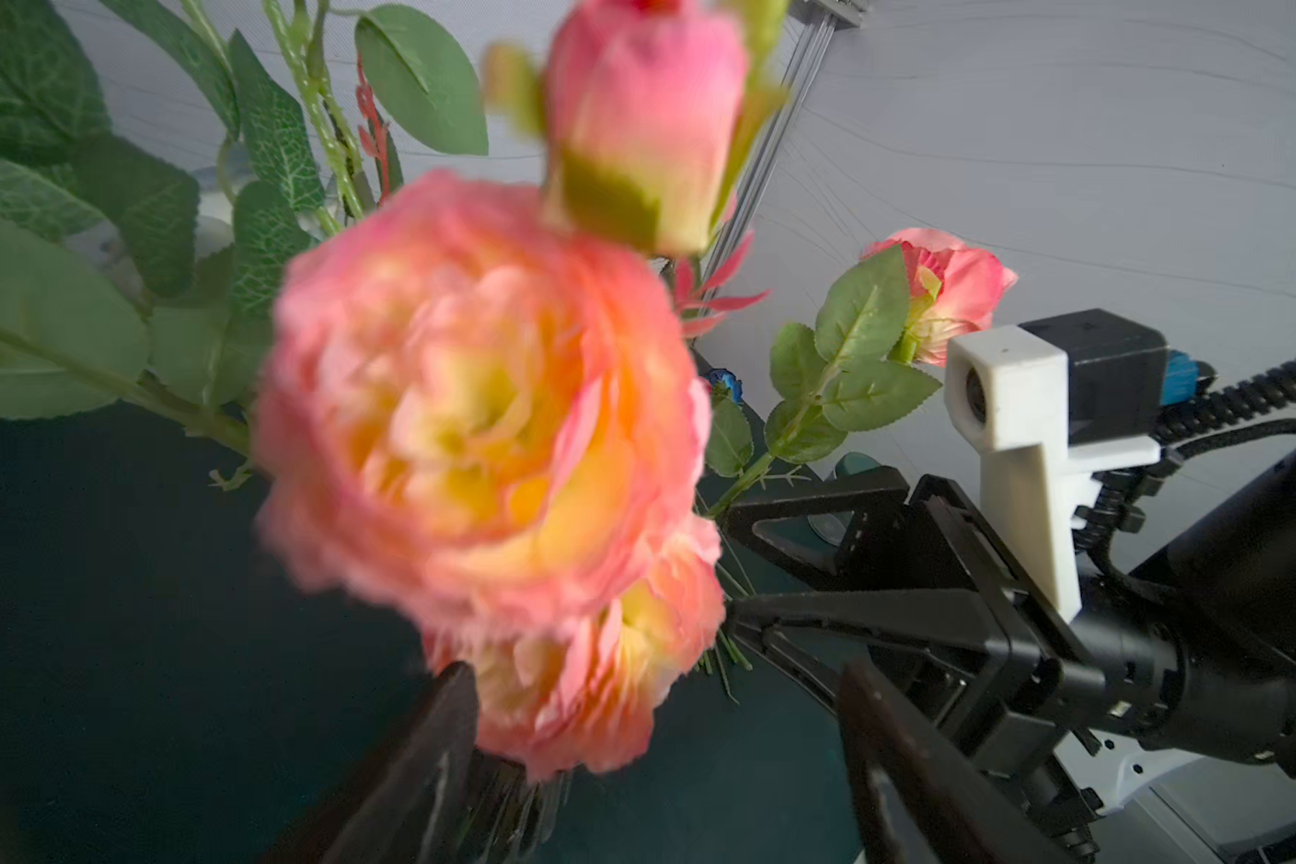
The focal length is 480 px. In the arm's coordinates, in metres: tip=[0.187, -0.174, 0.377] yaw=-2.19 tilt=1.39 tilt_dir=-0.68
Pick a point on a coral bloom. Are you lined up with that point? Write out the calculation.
Coral bloom: at (598, 688)
Going straight down, the gripper lands at: (625, 738)
Offset right in the image ≈ -0.008 m
Offset up in the image ≈ 0.005 m
Image right, in the arm's axes = (cos(yaw), sin(yaw)) = (cos(-2.19), sin(-2.19)) = (-0.580, -0.814)
Image up, in the arm's axes = (-sin(yaw), cos(yaw)) = (0.814, -0.580)
Move = offset right * image right + offset up * image up = -0.008 * (-0.580, -0.814) + 0.005 * (0.814, -0.580) = (0.009, 0.004) m
Goal = tip + move = (0.187, -0.174) + (0.009, 0.004) = (0.196, -0.170) m
Distance to move = sqrt(0.009^2 + 0.004^2) = 0.010 m
Lined up (within 0.02 m)? 0.010 < 0.02, so yes
